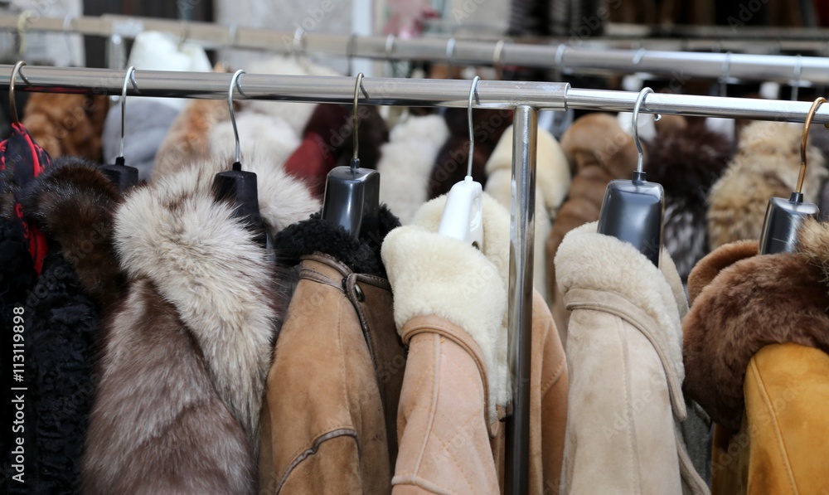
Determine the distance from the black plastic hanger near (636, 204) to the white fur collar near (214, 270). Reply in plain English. That's roughly 42.4 centimeters.
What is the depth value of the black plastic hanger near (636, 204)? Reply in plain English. Looks like 97.9 centimeters.
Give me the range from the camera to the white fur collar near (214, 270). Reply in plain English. I'd estimate 96.5 centimeters.
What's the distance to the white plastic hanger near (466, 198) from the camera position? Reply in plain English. Depth: 101.1 centimeters.
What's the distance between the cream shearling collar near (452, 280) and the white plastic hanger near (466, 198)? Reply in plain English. About 11.0 centimeters.
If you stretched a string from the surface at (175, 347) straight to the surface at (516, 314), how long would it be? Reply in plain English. Straight line: 33.9 centimeters.
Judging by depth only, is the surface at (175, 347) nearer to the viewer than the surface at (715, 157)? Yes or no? yes
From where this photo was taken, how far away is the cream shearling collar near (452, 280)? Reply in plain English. Around 94.0 centimeters.
